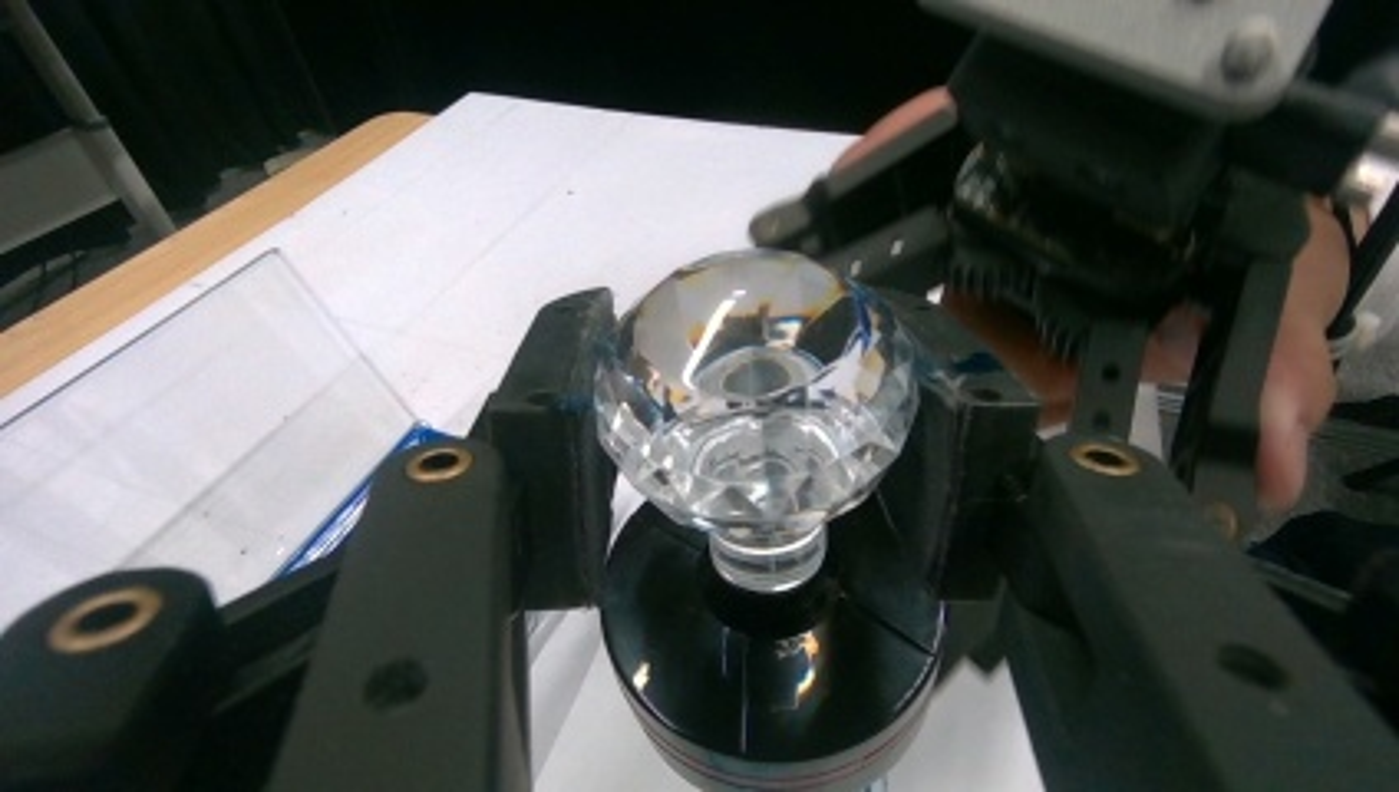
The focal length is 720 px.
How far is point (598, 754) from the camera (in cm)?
20.7
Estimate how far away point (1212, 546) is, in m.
0.063
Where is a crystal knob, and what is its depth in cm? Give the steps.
Pixel: (753, 371)
Edge pixels: (658, 505), (870, 292)
Size in pixels = √((870 − 658)² + (505 − 292)²) = 301 px
Real size ≈ 3.8 cm
Depth = focal length × real size / size in pixels = 720 × 3.8 / 301 = 9.1 cm
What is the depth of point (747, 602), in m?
0.099
